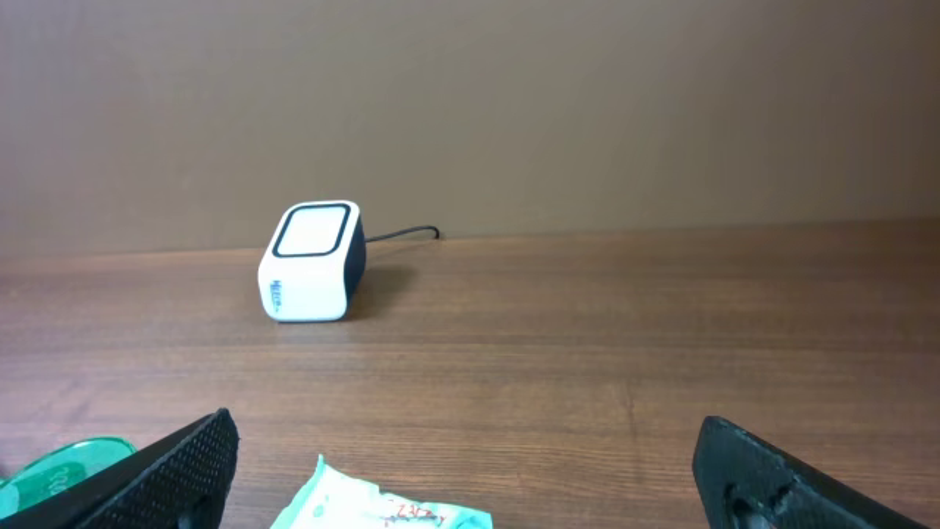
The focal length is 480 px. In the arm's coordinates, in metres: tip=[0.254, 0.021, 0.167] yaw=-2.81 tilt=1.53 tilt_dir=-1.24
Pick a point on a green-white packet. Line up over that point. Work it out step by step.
Green-white packet: pixel (341, 501)
Going straight down, the gripper lands: below the image
Error right in the image ≈ -0.081 m
Error up in the image ≈ 0.102 m
Image right, in the arm's axes = (cos(yaw), sin(yaw)) = (cos(-2.81), sin(-2.81)) = (-0.946, -0.326)
Image up, in the arm's axes = (-sin(yaw), cos(yaw)) = (0.326, -0.946)
Move = error right * image right + error up * image up = -0.081 * (-0.946, -0.326) + 0.102 * (0.326, -0.946) = (0.110, -0.070) m
Target = tip + move = (0.254, 0.021) + (0.110, -0.070) = (0.364, -0.049) m
Length of the move = sqrt(0.110^2 + (-0.070)^2) = 0.130 m
Lined up before moving (within 0.02 m)? 0.130 >= 0.02, so no
